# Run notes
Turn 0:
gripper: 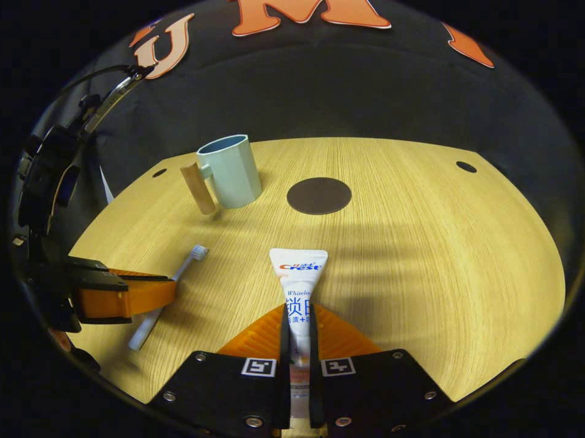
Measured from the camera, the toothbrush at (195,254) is two hundred nine millimetres away.
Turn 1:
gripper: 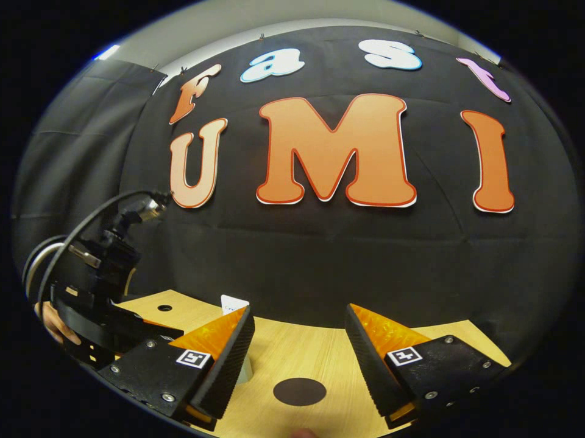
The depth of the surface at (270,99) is four hundred forty-seven millimetres.
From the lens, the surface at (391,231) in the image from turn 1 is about three hundred sixty-four millimetres away.
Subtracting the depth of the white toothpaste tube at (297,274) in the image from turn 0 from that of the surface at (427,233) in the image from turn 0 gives thirty-two millimetres.
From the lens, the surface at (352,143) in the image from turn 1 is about three hundred seventy-two millimetres away.
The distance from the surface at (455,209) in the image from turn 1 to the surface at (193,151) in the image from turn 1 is seven hundred forty-nine millimetres.
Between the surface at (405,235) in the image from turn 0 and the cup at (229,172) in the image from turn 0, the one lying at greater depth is the cup at (229,172) in the image from turn 0.
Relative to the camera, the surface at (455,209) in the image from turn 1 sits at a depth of three hundred one millimetres.
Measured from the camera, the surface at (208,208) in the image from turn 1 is five hundred thirty-two millimetres away.
